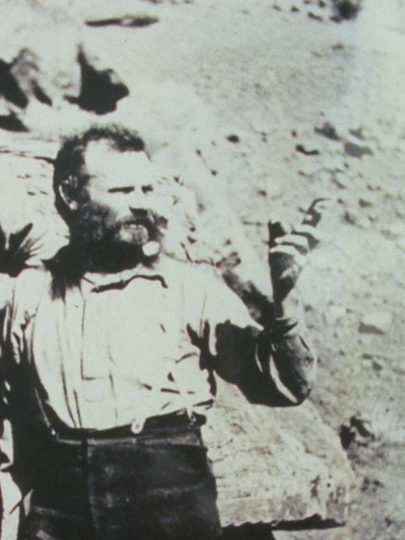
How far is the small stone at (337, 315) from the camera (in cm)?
255.9
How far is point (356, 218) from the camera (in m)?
2.70
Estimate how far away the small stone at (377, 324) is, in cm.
255.7
